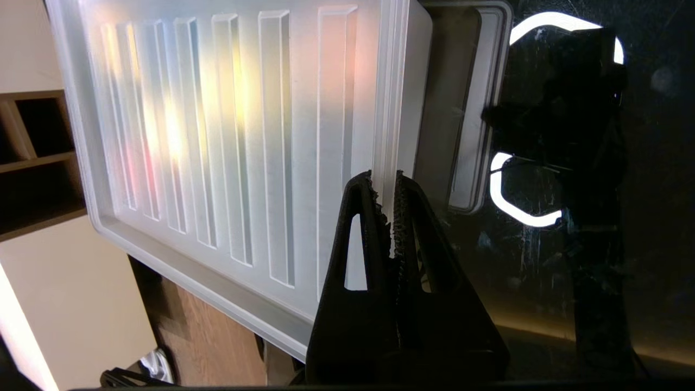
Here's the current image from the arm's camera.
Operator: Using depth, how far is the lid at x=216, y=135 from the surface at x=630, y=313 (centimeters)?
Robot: 25.1 centimeters
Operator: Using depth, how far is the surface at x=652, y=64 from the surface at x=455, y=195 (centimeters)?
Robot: 11.0 centimeters
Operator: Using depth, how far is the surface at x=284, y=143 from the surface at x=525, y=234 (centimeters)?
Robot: 14.6 centimeters
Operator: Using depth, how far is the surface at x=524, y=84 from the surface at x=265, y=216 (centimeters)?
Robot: 15.6 centimeters
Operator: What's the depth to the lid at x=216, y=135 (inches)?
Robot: 8.1 inches
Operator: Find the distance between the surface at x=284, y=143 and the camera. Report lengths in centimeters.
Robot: 18.3 centimeters
